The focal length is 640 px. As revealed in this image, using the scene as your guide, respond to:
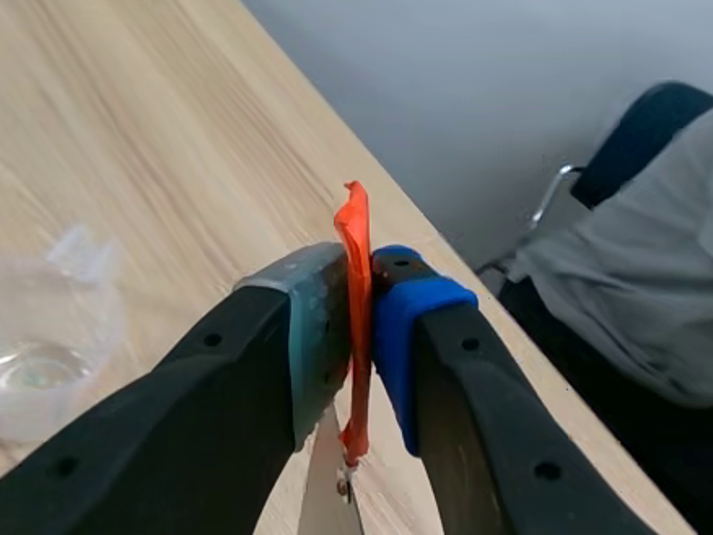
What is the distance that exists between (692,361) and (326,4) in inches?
26.12

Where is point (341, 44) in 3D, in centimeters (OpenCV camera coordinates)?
(-2.2, -32.4, 92.5)

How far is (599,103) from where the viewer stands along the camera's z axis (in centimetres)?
95.5

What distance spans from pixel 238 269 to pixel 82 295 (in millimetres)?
150

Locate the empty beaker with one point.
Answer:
(23, 340)

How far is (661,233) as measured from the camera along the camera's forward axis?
2.342 ft

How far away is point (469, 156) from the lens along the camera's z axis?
1063 millimetres

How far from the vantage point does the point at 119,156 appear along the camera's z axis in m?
0.563

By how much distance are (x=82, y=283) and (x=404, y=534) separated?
27.1 cm

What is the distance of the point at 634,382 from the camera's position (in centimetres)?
79.0

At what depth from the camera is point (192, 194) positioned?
56.4cm

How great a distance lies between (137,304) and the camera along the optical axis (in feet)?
1.605

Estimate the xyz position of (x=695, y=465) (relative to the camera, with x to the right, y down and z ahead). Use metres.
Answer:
(0.425, 0.250, 0.760)

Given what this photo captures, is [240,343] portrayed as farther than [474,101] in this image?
No

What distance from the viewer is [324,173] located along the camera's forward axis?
0.629m

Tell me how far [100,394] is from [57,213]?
0.155 meters

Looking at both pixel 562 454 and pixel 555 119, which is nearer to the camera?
pixel 562 454

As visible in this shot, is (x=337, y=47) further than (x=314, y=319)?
Yes
